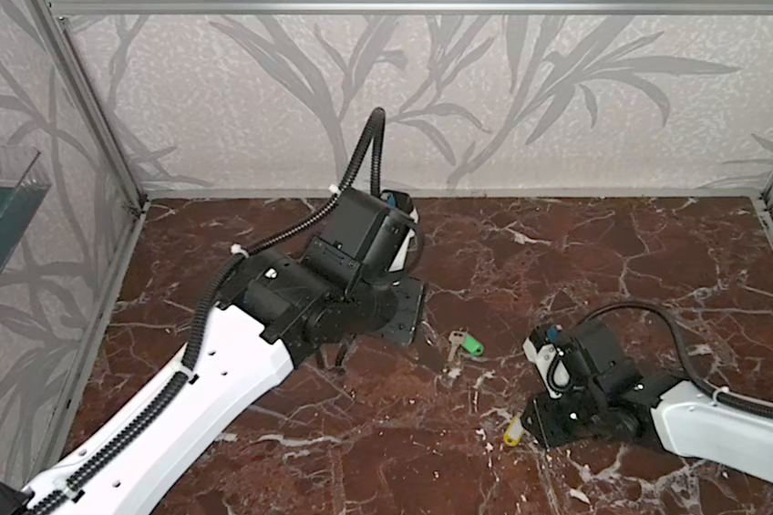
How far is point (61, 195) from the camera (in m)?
1.05
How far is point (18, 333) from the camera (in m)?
0.94
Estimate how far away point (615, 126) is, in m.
1.18
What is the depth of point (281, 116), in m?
1.15
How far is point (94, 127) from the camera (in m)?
1.10
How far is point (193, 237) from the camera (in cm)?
117.7
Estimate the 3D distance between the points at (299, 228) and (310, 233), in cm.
1.0
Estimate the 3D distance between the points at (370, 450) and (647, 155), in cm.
72.9
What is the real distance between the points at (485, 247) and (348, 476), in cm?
45.6
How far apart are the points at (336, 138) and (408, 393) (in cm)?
47.9
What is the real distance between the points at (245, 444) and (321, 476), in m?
0.12
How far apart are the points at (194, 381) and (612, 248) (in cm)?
85.9
